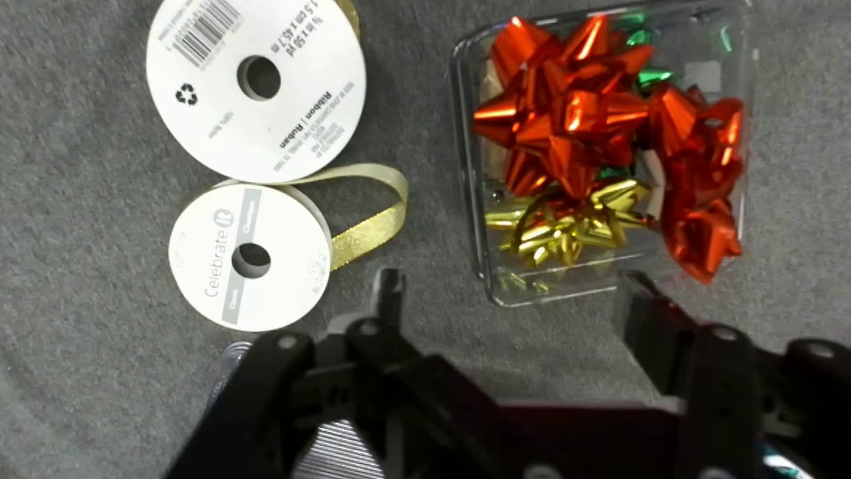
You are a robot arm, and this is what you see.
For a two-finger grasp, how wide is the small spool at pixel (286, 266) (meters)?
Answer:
0.083 meters.
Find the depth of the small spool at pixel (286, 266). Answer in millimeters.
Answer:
258 millimeters.
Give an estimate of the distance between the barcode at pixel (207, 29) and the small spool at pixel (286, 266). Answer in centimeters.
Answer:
11.8 centimeters.
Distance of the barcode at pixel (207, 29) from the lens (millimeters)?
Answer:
218 millimeters.
